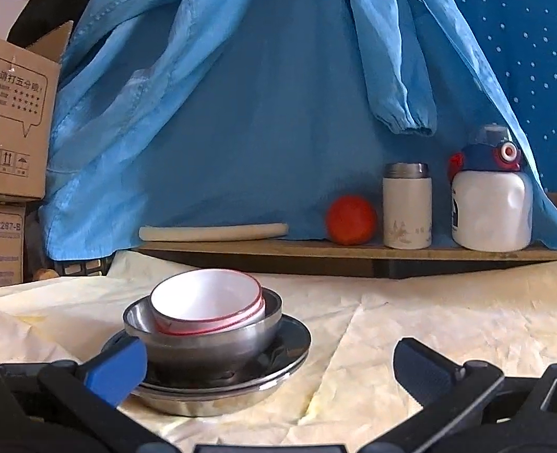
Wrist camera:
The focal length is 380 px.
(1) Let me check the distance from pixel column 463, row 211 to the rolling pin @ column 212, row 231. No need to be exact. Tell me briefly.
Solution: About 0.36 m, straight-line.
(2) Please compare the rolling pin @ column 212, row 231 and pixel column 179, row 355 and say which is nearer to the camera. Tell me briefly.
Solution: Pretty sure it's pixel column 179, row 355.
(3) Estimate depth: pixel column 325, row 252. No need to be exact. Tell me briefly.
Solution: Depth: 0.52 m.
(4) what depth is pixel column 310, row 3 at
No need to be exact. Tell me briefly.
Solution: Estimated at 0.54 m.
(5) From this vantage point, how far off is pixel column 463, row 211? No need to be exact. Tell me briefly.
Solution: About 0.46 m from the camera.
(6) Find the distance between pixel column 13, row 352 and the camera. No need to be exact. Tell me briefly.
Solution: 0.28 m or so.
